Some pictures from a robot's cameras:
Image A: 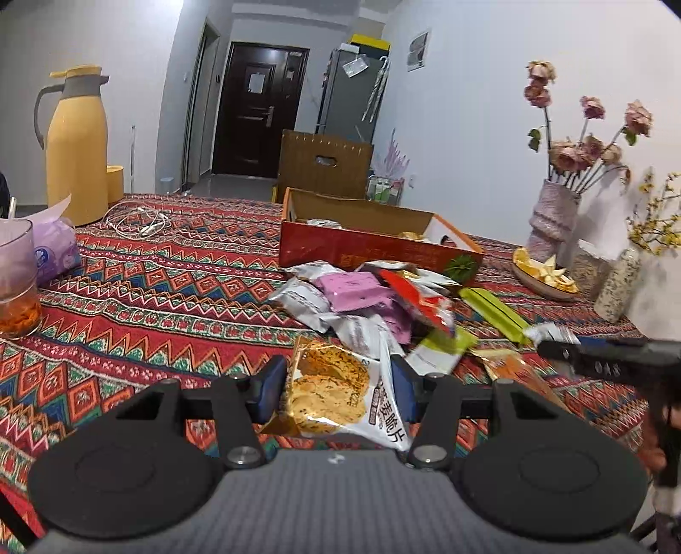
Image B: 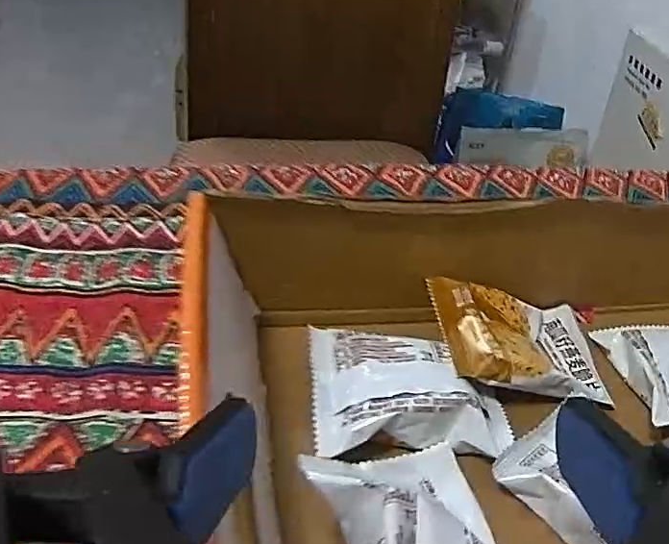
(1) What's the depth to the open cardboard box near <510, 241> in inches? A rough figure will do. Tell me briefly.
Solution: Roughly 12 inches from the viewpoint.
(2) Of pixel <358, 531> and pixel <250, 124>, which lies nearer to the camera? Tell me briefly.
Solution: Pixel <358, 531>, it seems.
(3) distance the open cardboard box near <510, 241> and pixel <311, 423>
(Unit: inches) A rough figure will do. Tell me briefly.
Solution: Just about 5 inches.
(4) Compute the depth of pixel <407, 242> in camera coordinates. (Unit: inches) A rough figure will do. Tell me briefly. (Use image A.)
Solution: 18 inches.
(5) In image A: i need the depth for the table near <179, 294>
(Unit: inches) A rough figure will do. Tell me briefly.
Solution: 13 inches or so.
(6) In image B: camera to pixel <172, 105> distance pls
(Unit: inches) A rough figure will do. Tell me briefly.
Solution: 82 inches from the camera.
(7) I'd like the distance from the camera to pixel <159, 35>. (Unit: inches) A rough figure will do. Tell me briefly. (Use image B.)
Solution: The depth is 98 inches.
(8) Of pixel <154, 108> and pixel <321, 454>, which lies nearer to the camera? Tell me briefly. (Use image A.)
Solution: It looks like pixel <321, 454> is nearer.
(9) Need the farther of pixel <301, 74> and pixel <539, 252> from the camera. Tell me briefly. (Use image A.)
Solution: Pixel <301, 74> is further away.
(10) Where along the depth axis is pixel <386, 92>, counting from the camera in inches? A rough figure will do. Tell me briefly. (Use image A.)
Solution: 104 inches or so.
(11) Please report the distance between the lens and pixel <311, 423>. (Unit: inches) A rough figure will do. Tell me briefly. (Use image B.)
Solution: Close to 11 inches.
